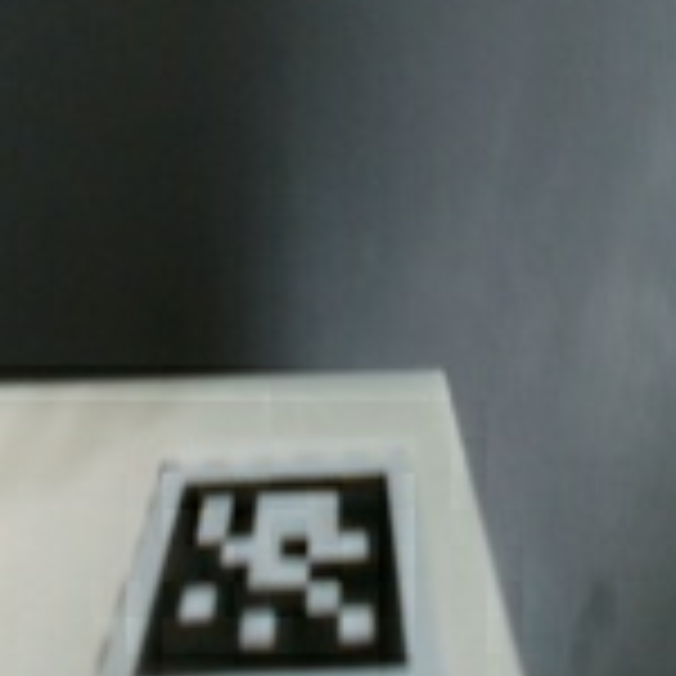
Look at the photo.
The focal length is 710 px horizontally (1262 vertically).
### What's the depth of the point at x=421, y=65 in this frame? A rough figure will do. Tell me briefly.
Around 12 cm.

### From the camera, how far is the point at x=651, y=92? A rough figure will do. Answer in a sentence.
It's roughly 13 cm from the lens.

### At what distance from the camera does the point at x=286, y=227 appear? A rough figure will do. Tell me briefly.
About 12 cm.

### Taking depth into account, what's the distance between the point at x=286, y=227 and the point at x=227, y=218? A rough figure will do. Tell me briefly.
Estimated: 1 cm.

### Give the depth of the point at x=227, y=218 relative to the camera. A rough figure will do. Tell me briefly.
Around 12 cm.

